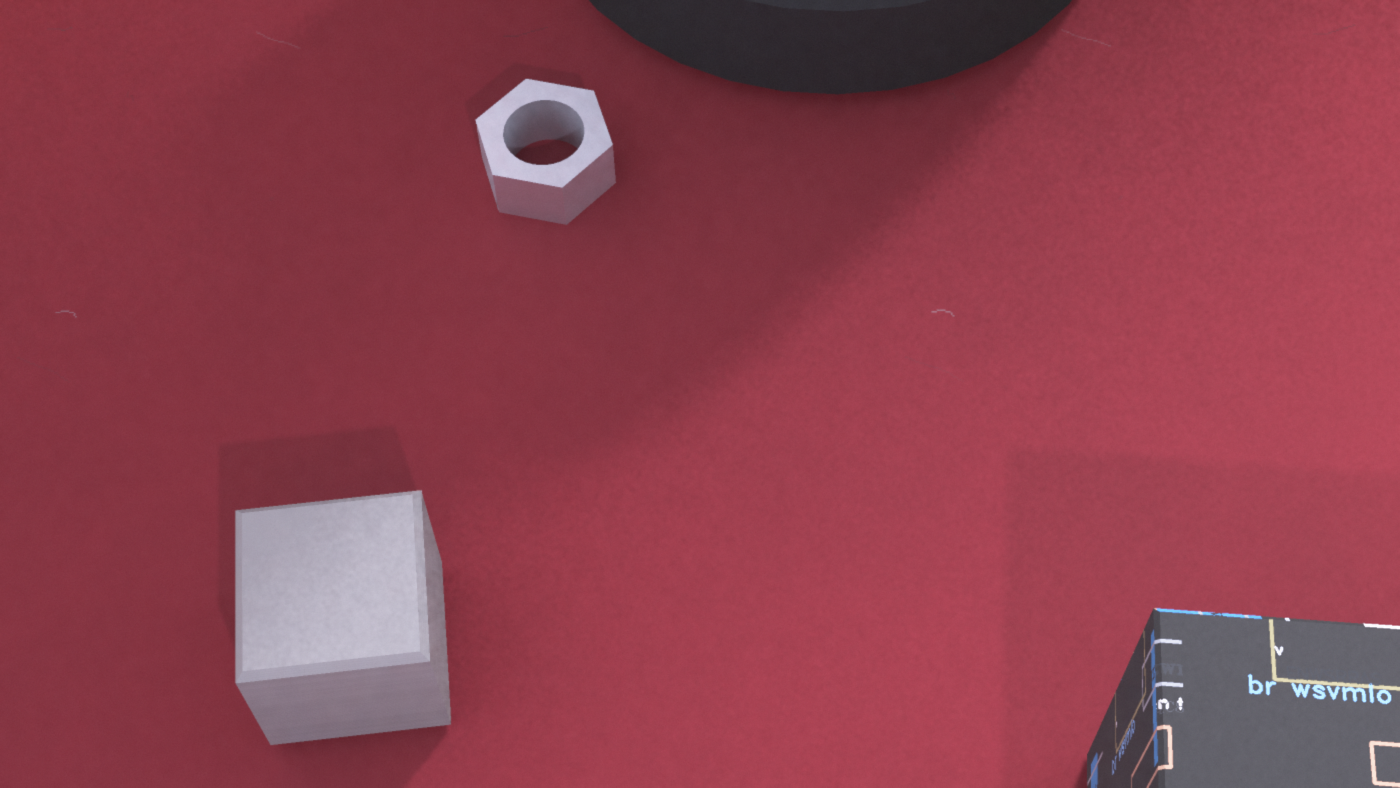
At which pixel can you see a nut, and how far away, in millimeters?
(539,122), 428 millimeters

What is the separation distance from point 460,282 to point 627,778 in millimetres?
113

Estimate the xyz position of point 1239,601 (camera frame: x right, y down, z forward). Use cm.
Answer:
(10.1, 3.9, 37.7)

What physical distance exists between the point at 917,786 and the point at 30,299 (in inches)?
8.11

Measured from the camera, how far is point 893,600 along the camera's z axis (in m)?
0.378

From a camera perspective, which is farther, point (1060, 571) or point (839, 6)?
point (839, 6)

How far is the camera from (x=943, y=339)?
407 millimetres

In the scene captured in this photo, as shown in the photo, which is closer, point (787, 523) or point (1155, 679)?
point (1155, 679)

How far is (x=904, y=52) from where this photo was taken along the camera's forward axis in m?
0.424

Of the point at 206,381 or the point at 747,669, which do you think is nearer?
the point at 747,669

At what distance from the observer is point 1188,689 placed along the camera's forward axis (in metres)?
0.298

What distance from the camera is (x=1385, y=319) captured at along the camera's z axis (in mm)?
408

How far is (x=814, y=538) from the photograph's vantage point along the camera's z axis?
38.5cm

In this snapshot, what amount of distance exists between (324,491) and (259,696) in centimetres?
5.8

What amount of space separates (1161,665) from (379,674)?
13.1 cm

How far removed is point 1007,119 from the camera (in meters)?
0.434

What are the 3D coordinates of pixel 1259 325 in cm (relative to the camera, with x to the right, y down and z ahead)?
(11.4, -1.4, 40.7)

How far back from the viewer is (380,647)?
339mm
